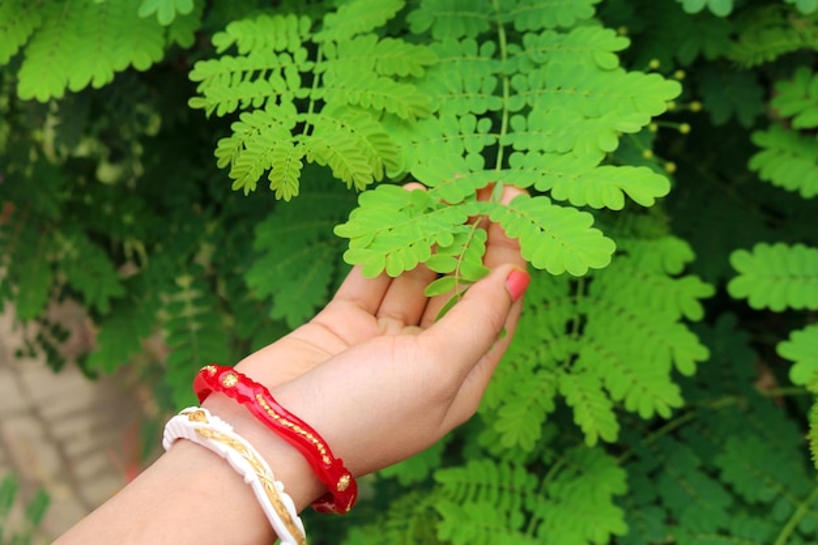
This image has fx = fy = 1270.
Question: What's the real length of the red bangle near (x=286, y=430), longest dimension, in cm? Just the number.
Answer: 6.8

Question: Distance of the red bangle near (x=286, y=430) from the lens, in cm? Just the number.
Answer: 42.5

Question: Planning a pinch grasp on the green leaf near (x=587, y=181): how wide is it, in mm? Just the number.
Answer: 16

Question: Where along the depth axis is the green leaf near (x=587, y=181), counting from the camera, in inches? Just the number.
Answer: 17.6

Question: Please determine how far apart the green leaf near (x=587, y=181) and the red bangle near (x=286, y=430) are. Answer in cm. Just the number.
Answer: 13.6

